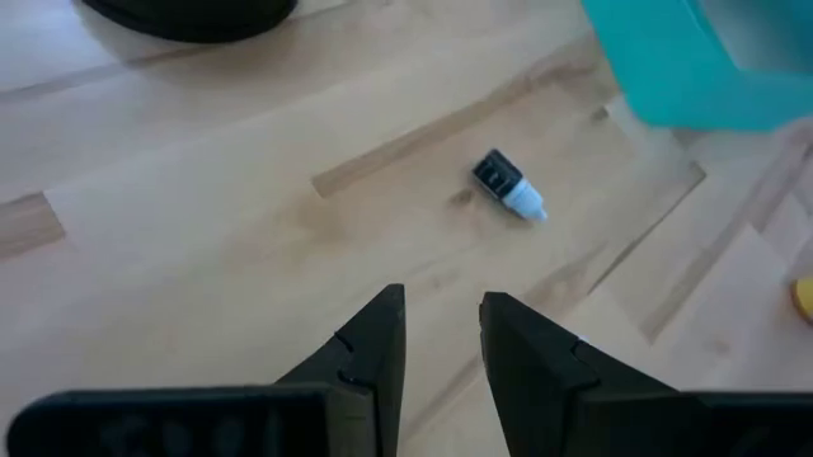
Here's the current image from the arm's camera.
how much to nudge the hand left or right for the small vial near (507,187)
4.2 cm right
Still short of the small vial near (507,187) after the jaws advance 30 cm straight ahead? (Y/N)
N
